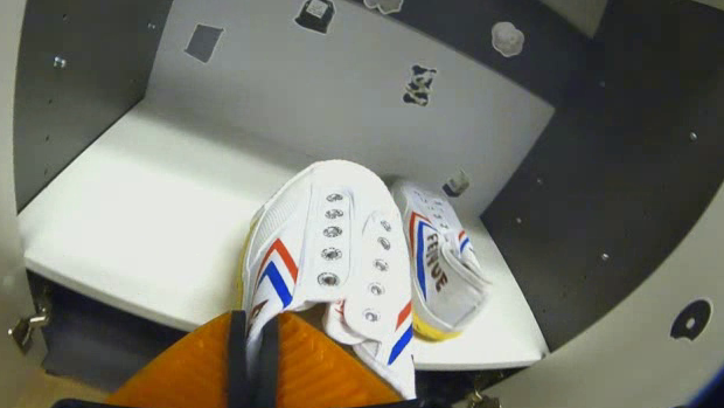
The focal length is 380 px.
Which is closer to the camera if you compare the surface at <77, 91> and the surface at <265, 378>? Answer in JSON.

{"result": "surface at <265, 378>"}

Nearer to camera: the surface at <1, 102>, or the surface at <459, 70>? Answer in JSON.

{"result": "surface at <1, 102>"}

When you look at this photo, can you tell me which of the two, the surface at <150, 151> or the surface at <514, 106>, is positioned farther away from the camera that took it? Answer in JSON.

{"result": "surface at <514, 106>"}

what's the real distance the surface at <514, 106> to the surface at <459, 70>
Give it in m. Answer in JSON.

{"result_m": 0.099}

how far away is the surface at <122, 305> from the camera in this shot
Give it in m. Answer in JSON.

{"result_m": 0.183}

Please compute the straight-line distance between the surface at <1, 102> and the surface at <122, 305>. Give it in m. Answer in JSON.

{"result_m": 0.148}

